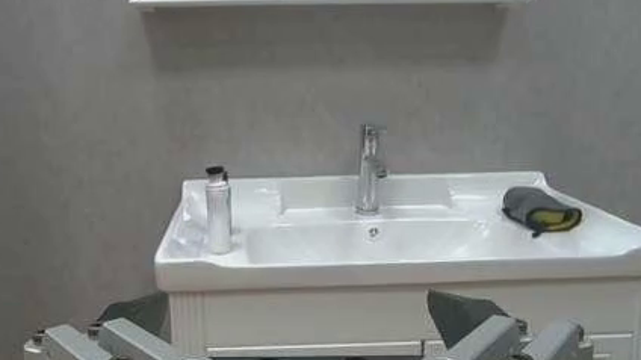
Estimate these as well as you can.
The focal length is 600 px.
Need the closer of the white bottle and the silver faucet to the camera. white bottle
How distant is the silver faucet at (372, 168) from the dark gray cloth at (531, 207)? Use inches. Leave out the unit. 12.3
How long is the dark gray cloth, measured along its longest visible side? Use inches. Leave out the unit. 5.5
